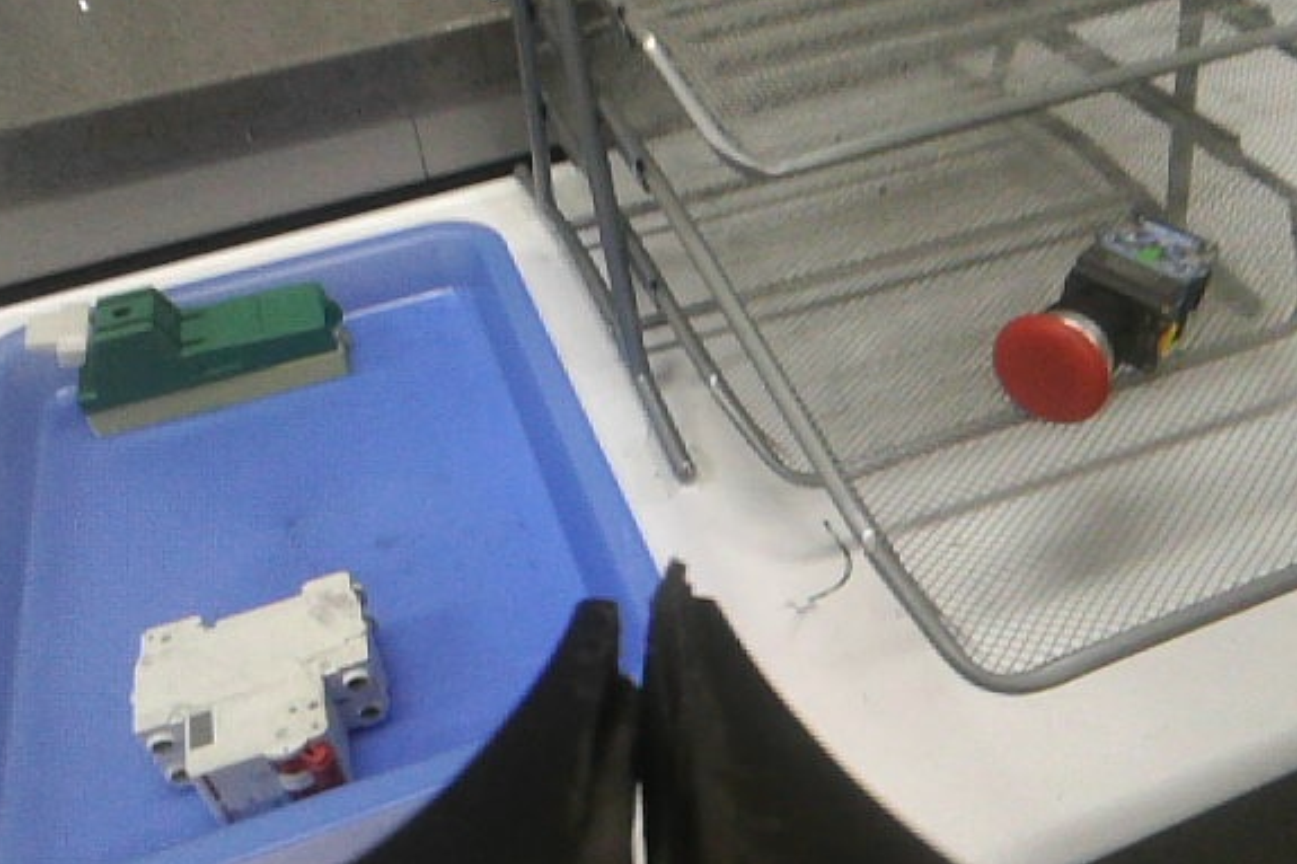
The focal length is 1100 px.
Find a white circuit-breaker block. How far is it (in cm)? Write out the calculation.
Pixel: (251, 700)
Edge pixels: (235, 617), (289, 799)
Size in pixels = sqrt((289 - 235)**2 + (799 - 617)**2) = 190 px
True size ~ 6.5 cm
Depth = focal length * true size / size in pixels = 1100 * 6.5 / 190 = 37.6 cm
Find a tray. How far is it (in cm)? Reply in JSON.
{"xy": [440, 474], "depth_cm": 48.3}
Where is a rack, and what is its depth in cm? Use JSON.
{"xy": [878, 181], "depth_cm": 61.2}
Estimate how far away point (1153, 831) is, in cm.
35.0
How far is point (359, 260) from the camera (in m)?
0.568
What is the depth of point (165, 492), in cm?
49.1
